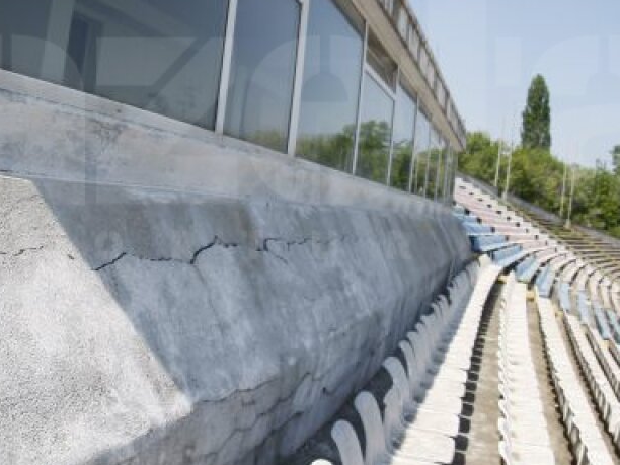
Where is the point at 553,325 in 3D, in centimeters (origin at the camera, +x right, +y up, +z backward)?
(498, -188, -1493)

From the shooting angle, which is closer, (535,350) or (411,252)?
(411,252)

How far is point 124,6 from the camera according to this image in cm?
324

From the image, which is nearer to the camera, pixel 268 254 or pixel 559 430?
pixel 268 254

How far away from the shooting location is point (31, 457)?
1878 millimetres

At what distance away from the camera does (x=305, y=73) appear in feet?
19.1

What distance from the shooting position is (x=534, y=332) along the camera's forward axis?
14.6m

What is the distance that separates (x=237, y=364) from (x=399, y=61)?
25.1 feet

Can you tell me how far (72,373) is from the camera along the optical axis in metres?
2.16

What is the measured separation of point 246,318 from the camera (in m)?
3.40

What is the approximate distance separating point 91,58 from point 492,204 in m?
42.0

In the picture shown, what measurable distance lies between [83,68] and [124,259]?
102 cm

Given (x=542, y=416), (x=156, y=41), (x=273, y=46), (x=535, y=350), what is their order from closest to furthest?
(x=156, y=41), (x=273, y=46), (x=542, y=416), (x=535, y=350)

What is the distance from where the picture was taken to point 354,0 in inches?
274

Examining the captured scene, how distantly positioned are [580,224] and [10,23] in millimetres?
79581

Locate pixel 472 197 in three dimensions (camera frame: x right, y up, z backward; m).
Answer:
(9.33, 2.24, -40.38)

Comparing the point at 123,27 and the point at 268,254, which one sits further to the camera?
the point at 268,254

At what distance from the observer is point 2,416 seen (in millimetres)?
1843

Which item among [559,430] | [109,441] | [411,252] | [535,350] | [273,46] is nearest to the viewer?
[109,441]

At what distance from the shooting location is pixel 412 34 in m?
9.38

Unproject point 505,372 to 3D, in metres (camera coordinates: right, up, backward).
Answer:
(2.06, -1.49, -7.70)

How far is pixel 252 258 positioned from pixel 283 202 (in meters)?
1.22

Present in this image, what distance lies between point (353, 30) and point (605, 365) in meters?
8.39
